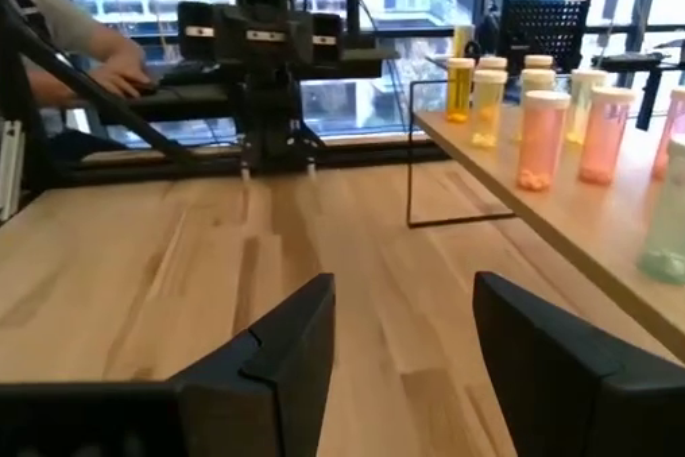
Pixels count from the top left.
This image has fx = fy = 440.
In the real world, the longest dimension of the pink bottle at <611, 99> is about 63 mm.
The pink bottle at <611, 99> appears at a camera distance of 273 mm.
